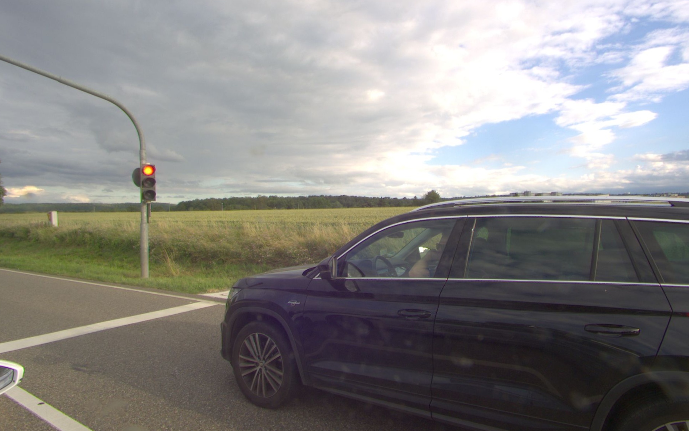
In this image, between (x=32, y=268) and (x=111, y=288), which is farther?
(x=32, y=268)

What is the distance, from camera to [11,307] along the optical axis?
6901mm

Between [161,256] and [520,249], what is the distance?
54.1 feet

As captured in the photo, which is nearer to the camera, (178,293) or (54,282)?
(178,293)

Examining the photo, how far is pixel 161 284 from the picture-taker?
939cm

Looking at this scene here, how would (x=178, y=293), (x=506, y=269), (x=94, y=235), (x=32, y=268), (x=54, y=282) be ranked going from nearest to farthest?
(x=506, y=269), (x=178, y=293), (x=54, y=282), (x=32, y=268), (x=94, y=235)

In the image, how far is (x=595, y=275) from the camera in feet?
6.46

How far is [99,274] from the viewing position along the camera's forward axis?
11.2 m

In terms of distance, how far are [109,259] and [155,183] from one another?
864cm

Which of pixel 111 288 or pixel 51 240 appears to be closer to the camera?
pixel 111 288

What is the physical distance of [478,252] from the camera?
237 centimetres

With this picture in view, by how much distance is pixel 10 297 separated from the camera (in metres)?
7.92

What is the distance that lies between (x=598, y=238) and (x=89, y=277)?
1304cm

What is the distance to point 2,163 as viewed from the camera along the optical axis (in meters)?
38.5

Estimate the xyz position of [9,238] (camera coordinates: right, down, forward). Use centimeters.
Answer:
(-2526, 171, 2742)

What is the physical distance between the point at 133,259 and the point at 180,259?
313 centimetres

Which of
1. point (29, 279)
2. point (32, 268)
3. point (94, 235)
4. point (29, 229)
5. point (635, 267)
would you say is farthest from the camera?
point (29, 229)

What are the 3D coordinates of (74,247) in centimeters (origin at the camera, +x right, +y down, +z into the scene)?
(-1537, 178, 2072)

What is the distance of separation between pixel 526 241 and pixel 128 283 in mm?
10642

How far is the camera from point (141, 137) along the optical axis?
37.8ft

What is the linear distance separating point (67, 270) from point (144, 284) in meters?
5.26

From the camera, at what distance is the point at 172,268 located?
12.3 meters

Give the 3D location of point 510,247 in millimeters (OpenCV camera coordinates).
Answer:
(1019, 193, 2229)
